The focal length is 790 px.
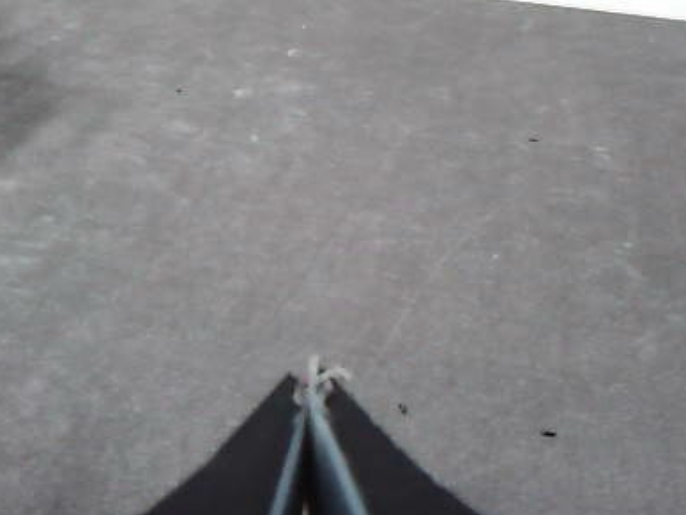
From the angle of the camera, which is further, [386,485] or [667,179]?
[667,179]

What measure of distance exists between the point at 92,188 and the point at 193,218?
0.192 feet

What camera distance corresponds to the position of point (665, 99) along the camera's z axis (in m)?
0.553

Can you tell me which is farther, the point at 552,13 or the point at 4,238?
the point at 552,13

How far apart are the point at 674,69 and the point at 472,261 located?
1.073 ft

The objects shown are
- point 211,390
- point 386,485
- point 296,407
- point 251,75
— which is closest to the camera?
point 386,485

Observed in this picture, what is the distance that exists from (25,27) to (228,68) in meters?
0.157

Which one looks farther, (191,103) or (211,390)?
(191,103)

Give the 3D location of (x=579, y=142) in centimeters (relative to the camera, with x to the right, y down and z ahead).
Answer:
(14.3, -7.0, 49.0)

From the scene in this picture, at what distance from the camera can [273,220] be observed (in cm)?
39.0

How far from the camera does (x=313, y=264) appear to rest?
364 mm

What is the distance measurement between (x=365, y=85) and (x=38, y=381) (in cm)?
31.9

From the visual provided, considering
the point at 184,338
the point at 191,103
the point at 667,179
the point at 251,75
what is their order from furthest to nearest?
the point at 251,75 → the point at 191,103 → the point at 667,179 → the point at 184,338

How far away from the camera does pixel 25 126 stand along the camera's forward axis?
1.463 ft

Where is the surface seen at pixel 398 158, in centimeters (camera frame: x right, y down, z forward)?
(3.2, -5.7, 45.4)

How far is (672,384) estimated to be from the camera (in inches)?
12.57

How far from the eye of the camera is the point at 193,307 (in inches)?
13.03

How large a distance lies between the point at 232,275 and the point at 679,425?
0.616ft

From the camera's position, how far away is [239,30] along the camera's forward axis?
59.8cm

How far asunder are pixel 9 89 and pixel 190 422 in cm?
30.0

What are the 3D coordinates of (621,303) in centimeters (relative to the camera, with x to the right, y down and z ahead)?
(12.3, 2.0, 36.0)

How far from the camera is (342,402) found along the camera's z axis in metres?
0.118

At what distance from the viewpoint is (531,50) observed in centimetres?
61.3
